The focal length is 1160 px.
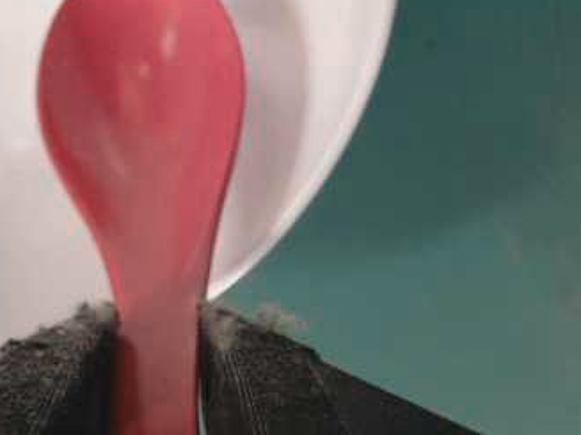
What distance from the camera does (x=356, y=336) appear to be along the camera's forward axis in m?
0.26

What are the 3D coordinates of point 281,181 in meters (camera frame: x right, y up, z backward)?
(-0.001, 0.006, -0.188)

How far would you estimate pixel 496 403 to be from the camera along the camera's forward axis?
0.842 ft

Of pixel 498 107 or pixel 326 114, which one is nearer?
pixel 326 114

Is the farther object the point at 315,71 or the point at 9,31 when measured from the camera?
the point at 9,31

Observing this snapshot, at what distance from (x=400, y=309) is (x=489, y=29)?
62 mm

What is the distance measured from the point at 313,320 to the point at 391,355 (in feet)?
0.06

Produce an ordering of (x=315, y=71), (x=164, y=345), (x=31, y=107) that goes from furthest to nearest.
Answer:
(x=31, y=107) > (x=315, y=71) > (x=164, y=345)

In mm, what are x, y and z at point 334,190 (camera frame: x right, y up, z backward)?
(9, 6, -250)

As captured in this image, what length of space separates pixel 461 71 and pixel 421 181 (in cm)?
2.4

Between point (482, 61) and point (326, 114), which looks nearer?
point (326, 114)

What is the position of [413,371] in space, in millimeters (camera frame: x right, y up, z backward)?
(27, -34, -258)

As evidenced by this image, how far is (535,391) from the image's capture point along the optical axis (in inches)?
10.03

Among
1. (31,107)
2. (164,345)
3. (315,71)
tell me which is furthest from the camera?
(31,107)

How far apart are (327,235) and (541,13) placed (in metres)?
0.06

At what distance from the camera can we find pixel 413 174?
0.808 ft

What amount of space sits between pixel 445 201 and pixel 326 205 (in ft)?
0.08

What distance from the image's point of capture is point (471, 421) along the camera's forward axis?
0.26 metres

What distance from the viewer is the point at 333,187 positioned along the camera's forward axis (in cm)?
25.0

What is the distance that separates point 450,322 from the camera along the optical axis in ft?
0.83

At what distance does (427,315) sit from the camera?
25.4cm

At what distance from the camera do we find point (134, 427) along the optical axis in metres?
0.15
